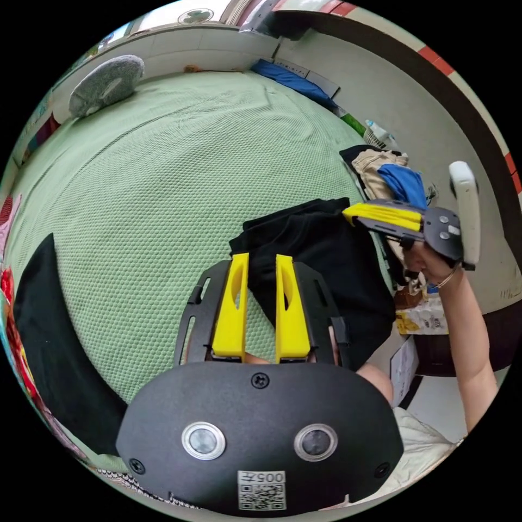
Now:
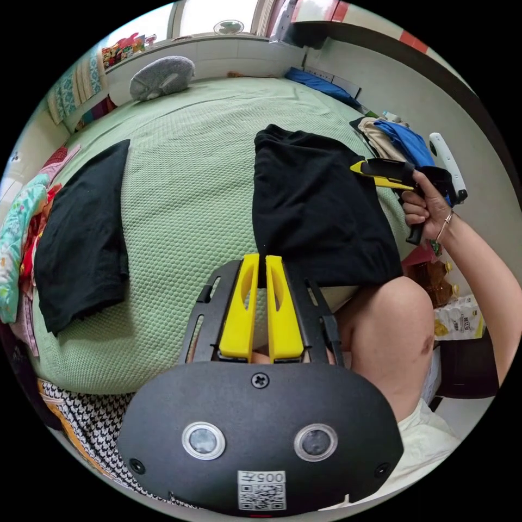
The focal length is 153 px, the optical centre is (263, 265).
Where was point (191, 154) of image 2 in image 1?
[139, 276]
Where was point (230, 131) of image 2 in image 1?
[185, 207]
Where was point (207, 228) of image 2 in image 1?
hidden
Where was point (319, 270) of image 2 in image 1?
hidden
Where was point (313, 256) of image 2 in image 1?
hidden
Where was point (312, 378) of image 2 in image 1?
on the gripper
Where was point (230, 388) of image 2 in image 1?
on the gripper
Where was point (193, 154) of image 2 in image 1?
[143, 276]
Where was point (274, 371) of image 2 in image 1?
on the gripper
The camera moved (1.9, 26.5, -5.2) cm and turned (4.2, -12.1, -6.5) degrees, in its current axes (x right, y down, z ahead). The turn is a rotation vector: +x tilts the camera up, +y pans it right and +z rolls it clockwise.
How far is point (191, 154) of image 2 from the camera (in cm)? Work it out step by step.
Match in image 1: (139, 276)
Lens distortion: too large to triangulate
Estimated depth ~ 27.2 cm
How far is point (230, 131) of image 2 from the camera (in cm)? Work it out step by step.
Match in image 1: (185, 207)
Lens distortion: too large to triangulate
Estimated depth ~ 31.1 cm
